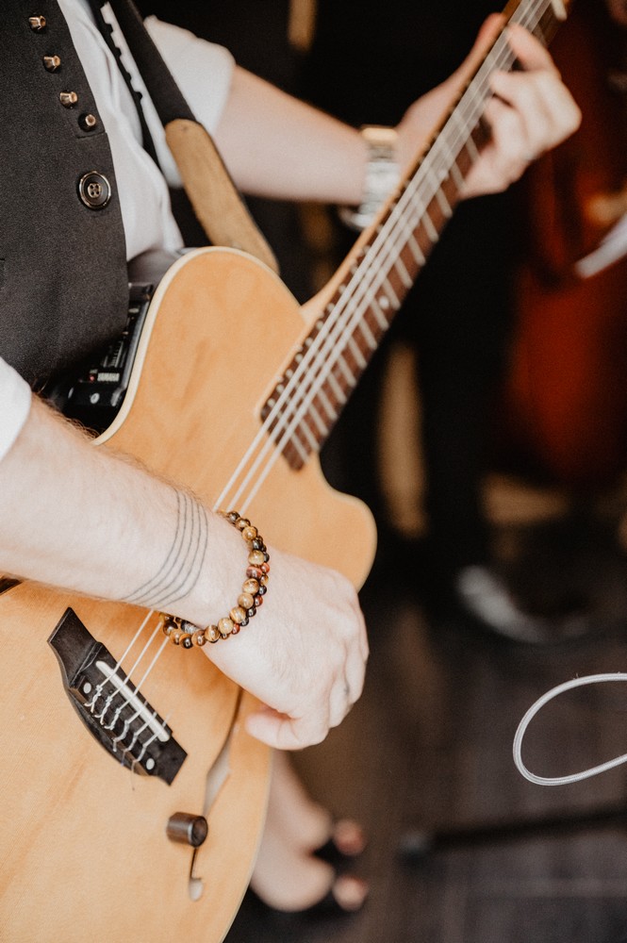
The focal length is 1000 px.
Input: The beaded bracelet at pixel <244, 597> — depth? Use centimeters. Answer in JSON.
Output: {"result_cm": 68.0}
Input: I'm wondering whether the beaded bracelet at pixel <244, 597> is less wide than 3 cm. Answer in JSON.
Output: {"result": false}
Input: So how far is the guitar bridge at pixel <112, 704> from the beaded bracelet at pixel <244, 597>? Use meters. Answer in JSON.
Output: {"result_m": 0.125}
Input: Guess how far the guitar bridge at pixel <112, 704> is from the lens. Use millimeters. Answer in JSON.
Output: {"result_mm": 704}
